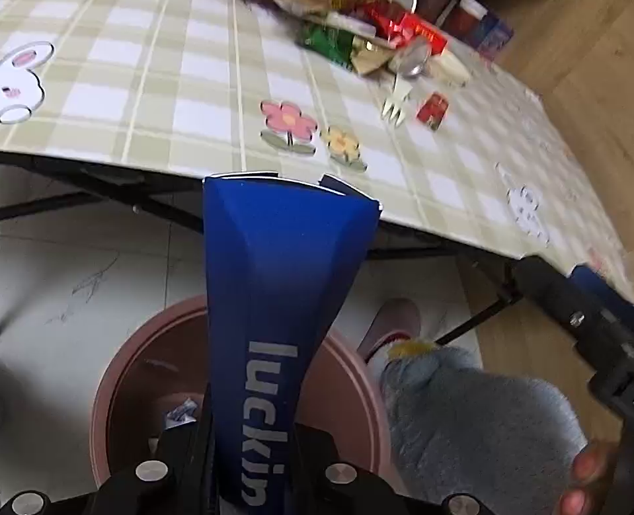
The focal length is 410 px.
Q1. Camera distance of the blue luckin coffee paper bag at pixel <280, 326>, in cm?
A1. 7.7

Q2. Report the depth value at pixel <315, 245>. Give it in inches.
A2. 3.2

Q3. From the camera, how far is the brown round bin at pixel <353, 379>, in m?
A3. 0.380

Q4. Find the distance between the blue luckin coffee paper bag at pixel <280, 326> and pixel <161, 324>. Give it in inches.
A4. 10.4

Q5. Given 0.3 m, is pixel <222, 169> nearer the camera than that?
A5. yep

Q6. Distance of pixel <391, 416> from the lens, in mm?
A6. 554

